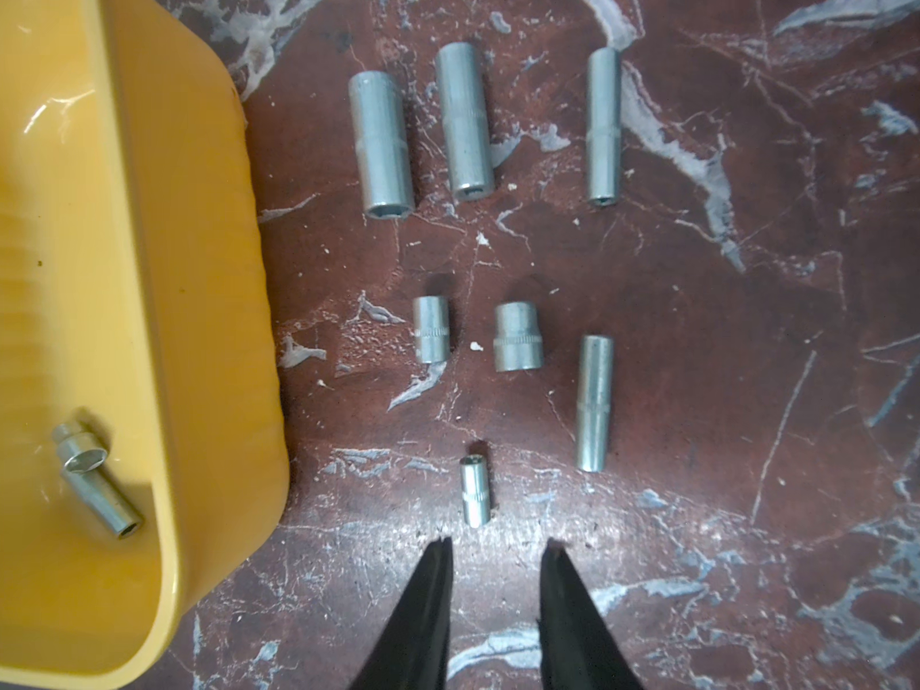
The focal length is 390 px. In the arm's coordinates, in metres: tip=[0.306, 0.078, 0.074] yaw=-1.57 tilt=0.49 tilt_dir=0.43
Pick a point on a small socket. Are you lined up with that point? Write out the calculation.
Small socket: at (476, 494)
Spot straight below the gripper: (529, 470)
Offset right in the image ≈ -0.020 m
Offset up in the image ≈ -0.007 m
Image right, in the arm's axes = (cos(yaw), sin(yaw)) = (cos(-1.57), sin(-1.57)) = (0.001, -1.000)
Image up, in the arm's axes = (-sin(yaw), cos(yaw)) = (1.000, 0.001)
Move = offset right × image right + offset up × image up = -0.020 × (0.001, -1.000) + (-0.007) × (1.000, 0.001) = (-0.007, 0.020) m
New position = tip + move = (0.306, 0.078) + (-0.007, 0.020) = (0.299, 0.098) m
Distance to move = √((-0.007)² + 0.020²) = 0.021 m
Lined up (within 0.02 m)? 0.021 ≥ 0.02, so no
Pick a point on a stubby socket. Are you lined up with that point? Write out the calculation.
Stubby socket: at (82, 447)
Spot straight below the gripper: (529, 470)
Offset right in the image ≈ -0.226 m
Offset up in the image ≈ -0.004 m
Image right, in the arm's axes = (cos(yaw), sin(yaw)) = (cos(-1.57), sin(-1.57)) = (0.001, -1.000)
Image up, in the arm's axes = (-sin(yaw), cos(yaw)) = (1.000, 0.001)
Move = offset right × image right + offset up × image up = -0.226 × (0.001, -1.000) + (-0.004) × (1.000, 0.001) = (-0.004, 0.226) m
New position = tip + move = (0.306, 0.078) + (-0.004, 0.226) = (0.302, 0.304) m
Distance to move = √((-0.004)² + 0.226²) = 0.226 m
Lined up (within 0.02 m)? 0.226 ≥ 0.02, so no
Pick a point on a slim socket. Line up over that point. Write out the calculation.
Slim socket: at (112, 508)
Spot straight below the gripper: (529, 470)
Offset right in the image ≈ -0.212 m
Offset up in the image ≈ -0.033 m
Image right, in the arm's axes = (cos(yaw), sin(yaw)) = (cos(-1.57), sin(-1.57)) = (0.001, -1.000)
Image up, in the arm's axes = (-sin(yaw), cos(yaw)) = (1.000, 0.001)
Move = offset right × image right + offset up × image up = -0.212 × (0.001, -1.000) + (-0.033) × (1.000, 0.001) = (-0.033, 0.212) m
New position = tip + move = (0.306, 0.078) + (-0.033, 0.212) = (0.273, 0.290) m
Distance to move = √((-0.033)² + 0.212²) = 0.215 m
Lined up before moving (within 0.02 m)? 0.215 ≥ 0.02, so no
